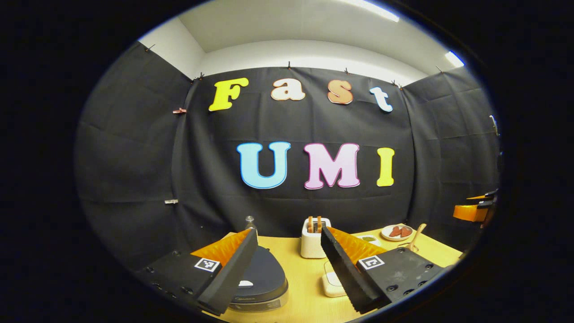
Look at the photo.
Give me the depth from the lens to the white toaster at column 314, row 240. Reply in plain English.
The range from the camera to the white toaster at column 314, row 240 is 471 mm.

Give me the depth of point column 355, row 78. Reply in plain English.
The range from the camera to point column 355, row 78 is 868 mm.

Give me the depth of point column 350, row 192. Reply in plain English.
The range from the camera to point column 350, row 192 is 773 mm.

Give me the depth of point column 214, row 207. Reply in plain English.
The range from the camera to point column 214, row 207 is 789 mm.

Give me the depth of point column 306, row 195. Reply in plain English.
The range from the camera to point column 306, row 195 is 787 mm.

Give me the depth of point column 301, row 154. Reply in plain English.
The range from the camera to point column 301, row 154 is 821 mm.

